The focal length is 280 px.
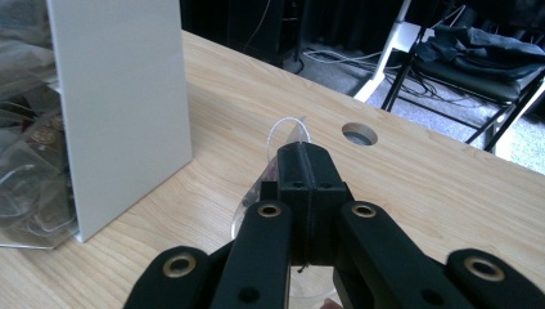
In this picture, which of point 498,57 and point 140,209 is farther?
point 498,57

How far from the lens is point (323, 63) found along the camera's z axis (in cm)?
195.6

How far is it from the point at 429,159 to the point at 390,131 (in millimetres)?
63

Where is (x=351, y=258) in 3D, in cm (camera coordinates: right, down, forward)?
(2.0, 2.6, 6.9)

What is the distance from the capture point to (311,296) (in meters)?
0.219

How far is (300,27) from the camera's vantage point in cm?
157.0

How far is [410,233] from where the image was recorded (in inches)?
10.80

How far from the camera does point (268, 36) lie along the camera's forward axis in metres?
1.597

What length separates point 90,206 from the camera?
0.711 ft

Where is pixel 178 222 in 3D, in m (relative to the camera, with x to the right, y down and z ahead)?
(-0.085, 0.061, 0.253)

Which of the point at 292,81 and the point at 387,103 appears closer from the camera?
the point at 292,81

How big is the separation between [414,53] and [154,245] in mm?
1173

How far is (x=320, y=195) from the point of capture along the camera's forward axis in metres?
0.081

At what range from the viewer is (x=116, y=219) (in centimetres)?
24.7

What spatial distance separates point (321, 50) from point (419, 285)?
2236 millimetres

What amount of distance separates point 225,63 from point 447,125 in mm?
1472

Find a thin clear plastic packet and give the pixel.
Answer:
[297,135]

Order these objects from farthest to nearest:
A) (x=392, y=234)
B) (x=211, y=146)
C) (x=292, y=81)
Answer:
(x=292, y=81)
(x=211, y=146)
(x=392, y=234)
